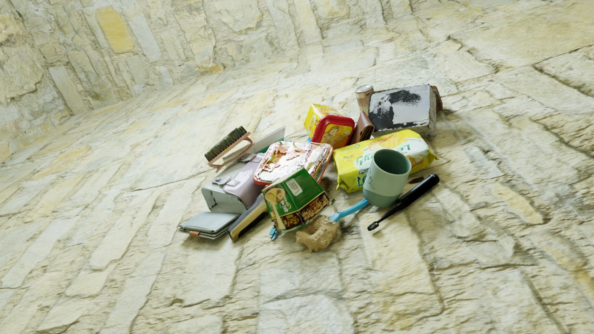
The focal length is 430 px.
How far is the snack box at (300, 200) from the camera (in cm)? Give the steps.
Endpoints: (270, 218), (321, 187)
Physical size ≈ 13.2 cm
Size in the image = sqrt((321 - 270)^2 + (218 - 187)^2) = 60 px
Distance from the camera = focal length * physical size / size in the image = 430 * 13.2 / 60 = 94.6 cm
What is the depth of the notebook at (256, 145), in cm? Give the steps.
Endpoints: (223, 161), (284, 130)
Physical size ≈ 21.0 cm
Size in the image = sqrt((284 - 223)^2 + (161 - 130)^2) = 68 px
Distance from the camera = focal length * physical size / size in the image = 430 * 21.0 / 68 = 132.8 cm
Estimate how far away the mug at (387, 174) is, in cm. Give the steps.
Endpoints: (396, 150), (375, 206)
Physical size ≈ 12.8 cm
Size in the image = sqrt((396 - 375)^2 + (206 - 150)^2) = 60 px
Distance from the camera = focal length * physical size / size in the image = 430 * 12.8 / 60 = 91.7 cm
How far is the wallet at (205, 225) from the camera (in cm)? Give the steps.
Endpoints: (178, 230), (239, 215)
Physical size ≈ 15.7 cm
Size in the image = sqrt((239 - 178)^2 + (230 - 215)^2) = 63 px
Distance from the camera = focal length * physical size / size in the image = 430 * 15.7 / 63 = 107.2 cm
